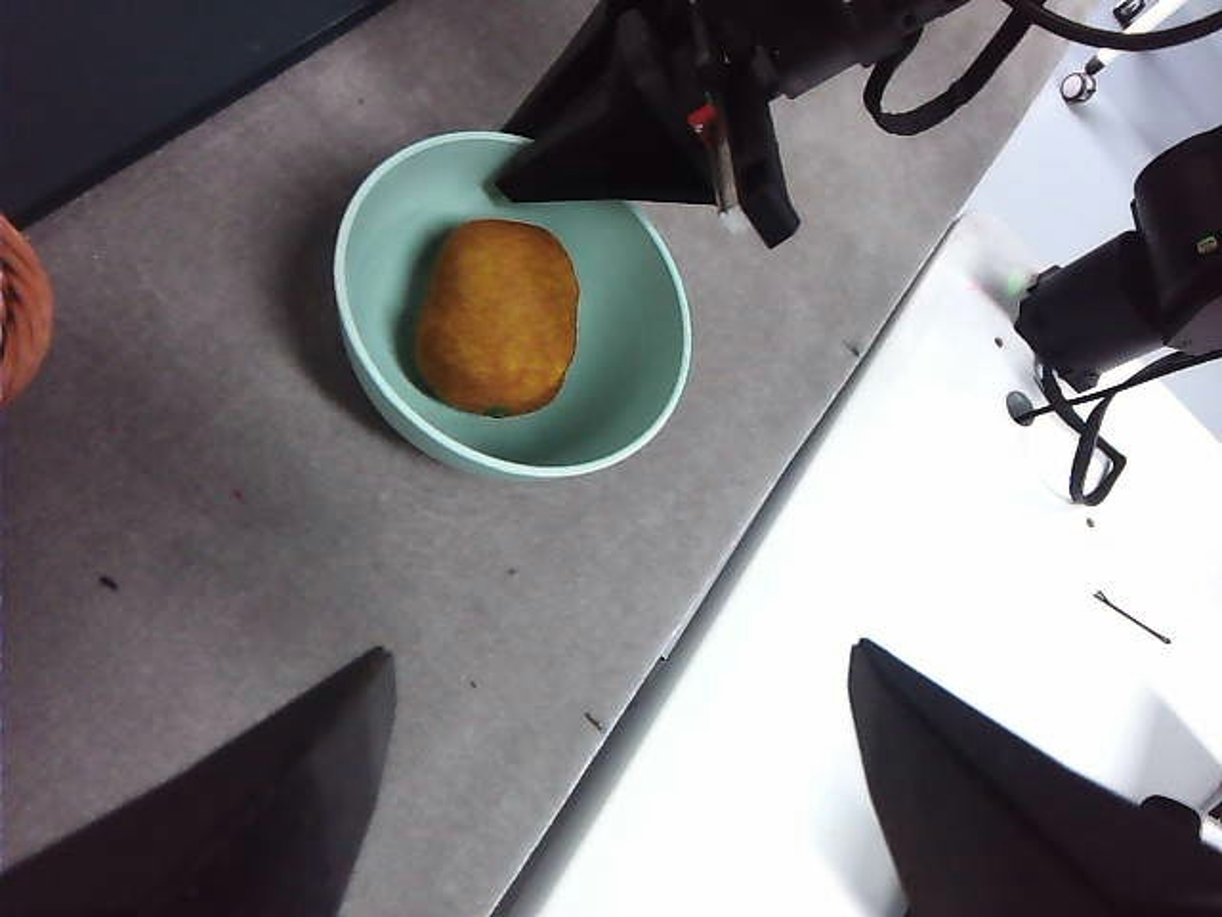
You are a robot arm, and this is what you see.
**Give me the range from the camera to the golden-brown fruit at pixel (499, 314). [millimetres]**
Its depth is about 281 mm.

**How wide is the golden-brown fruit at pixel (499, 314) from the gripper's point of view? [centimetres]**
It's about 5.2 cm across.

